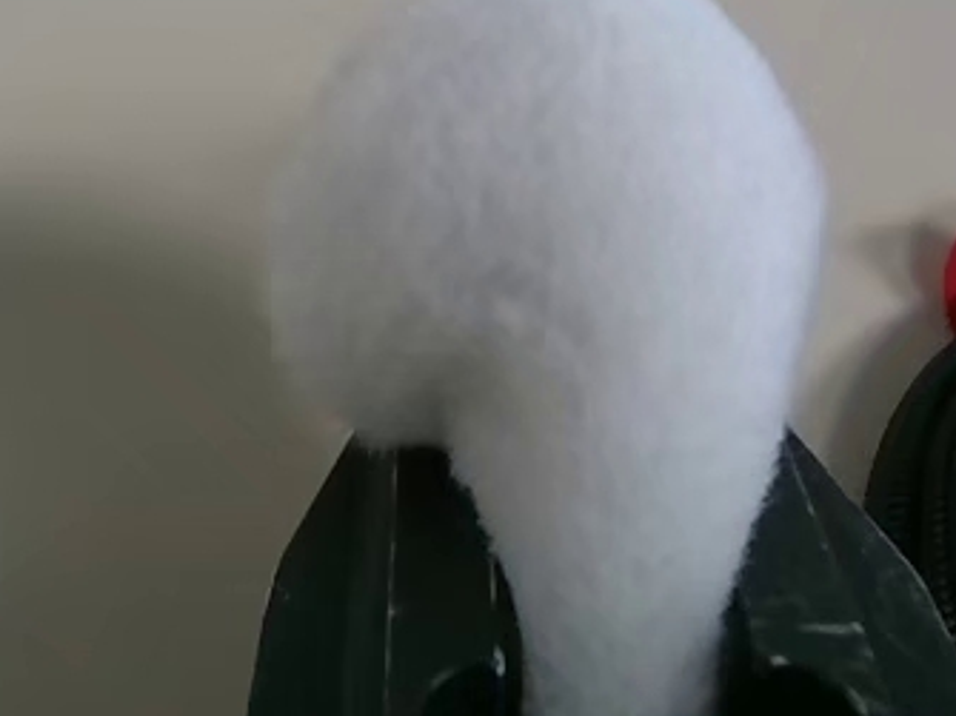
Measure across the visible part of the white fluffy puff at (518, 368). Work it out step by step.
Real span ≈ 3.2 cm
Edge pixels: (274, 316), (784, 426)
Span in pixels = √((784 − 274)² + (426 − 316)²) = 522 px
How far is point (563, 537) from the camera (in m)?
0.060
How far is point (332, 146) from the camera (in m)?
0.067
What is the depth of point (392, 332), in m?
0.065
